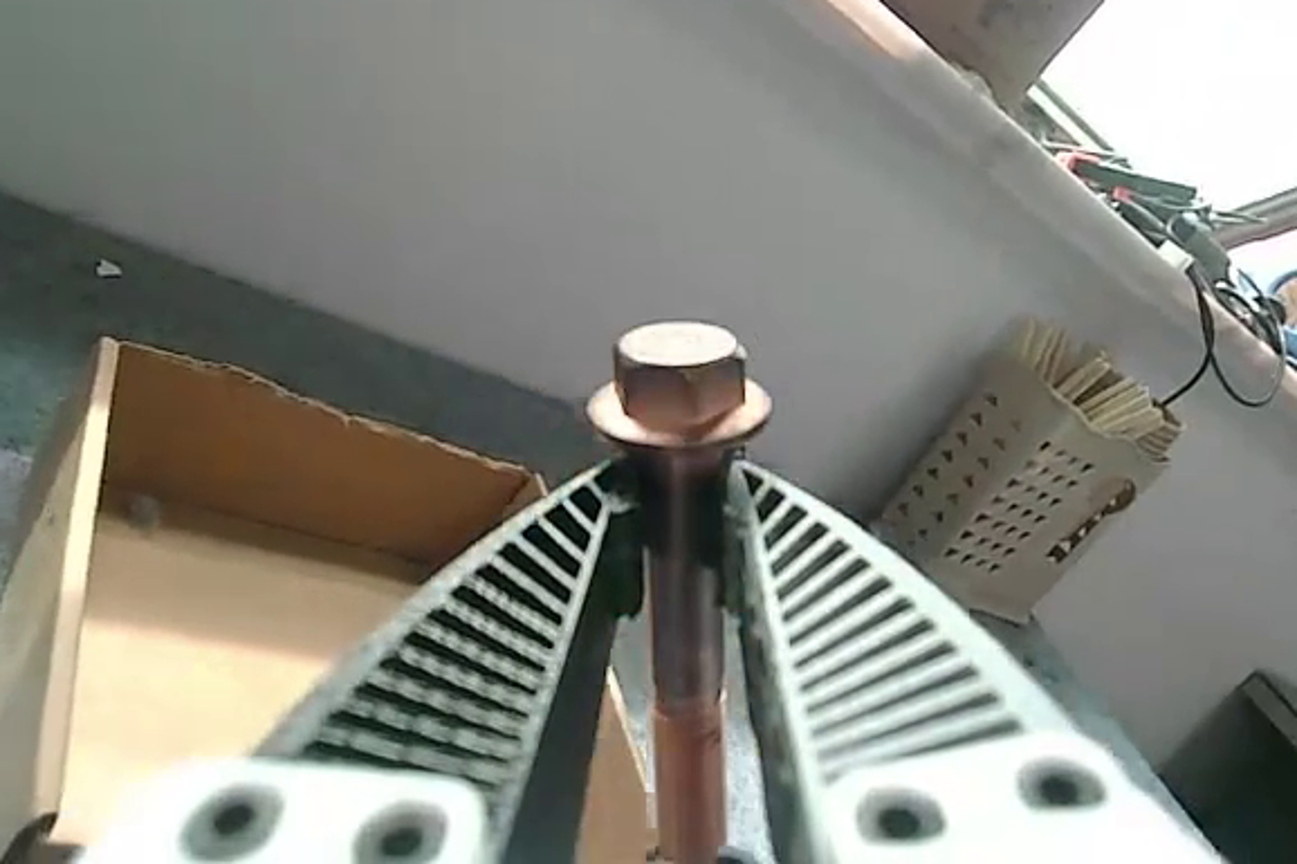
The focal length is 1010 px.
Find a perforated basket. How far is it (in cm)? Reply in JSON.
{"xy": [1015, 492], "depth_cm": 60.9}
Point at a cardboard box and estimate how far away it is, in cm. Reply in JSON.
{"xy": [227, 528], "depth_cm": 33.1}
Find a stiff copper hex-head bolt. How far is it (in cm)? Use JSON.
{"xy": [681, 405], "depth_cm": 11.2}
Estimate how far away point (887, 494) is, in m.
0.693
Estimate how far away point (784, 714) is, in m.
0.086
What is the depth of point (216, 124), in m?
0.423
